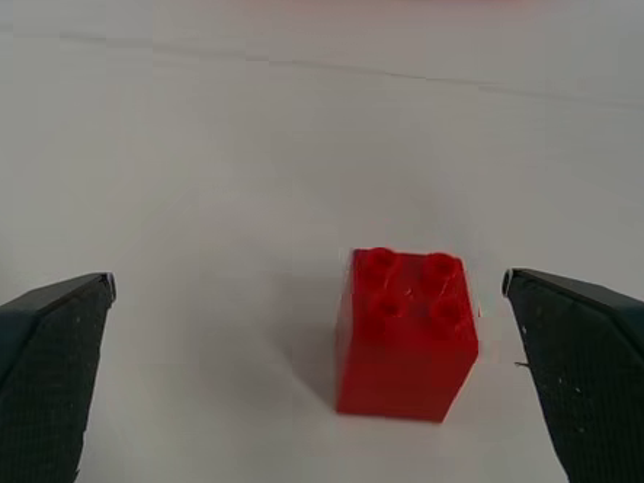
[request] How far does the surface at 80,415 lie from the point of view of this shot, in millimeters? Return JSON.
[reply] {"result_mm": 84}
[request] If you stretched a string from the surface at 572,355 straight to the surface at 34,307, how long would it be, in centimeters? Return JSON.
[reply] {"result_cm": 7.6}
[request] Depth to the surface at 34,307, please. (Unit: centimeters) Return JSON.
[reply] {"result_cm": 7.4}
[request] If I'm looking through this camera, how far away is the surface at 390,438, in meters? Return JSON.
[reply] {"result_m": 0.163}
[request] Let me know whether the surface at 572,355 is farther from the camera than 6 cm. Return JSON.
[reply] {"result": true}
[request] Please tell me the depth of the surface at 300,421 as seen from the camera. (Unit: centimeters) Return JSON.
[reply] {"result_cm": 16.7}
